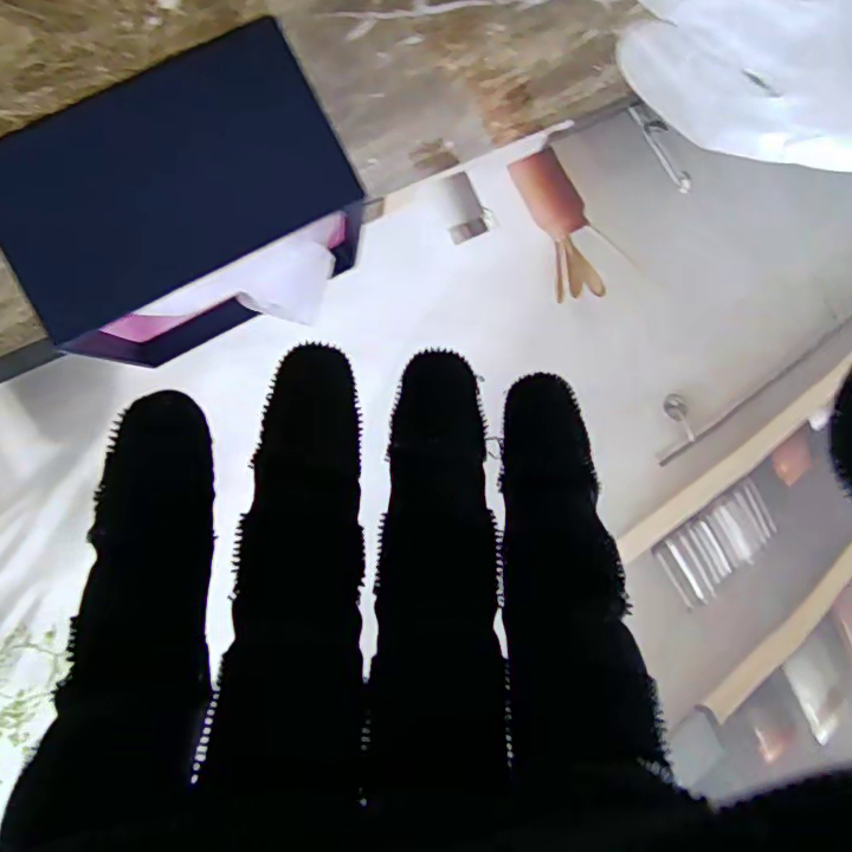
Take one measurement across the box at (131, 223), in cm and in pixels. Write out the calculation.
Real size ≈ 12.4 cm
Edge pixels: (18, 281), (329, 125)
Size in the image = √((329 - 18)² + (281 - 125)²) = 348 px
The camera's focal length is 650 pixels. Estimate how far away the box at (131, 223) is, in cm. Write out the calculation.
Distance from the camera = focal length × real size / size in the image = 650 × 12.4 / 348 = 23.2 cm
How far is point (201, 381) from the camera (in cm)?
58.3
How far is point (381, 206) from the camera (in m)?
0.65
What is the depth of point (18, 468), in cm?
51.7
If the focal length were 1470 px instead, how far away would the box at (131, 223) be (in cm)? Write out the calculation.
Distance from the camera = focal length × real size / size in the image = 1470 × 12.4 / 348 = 52.4 cm
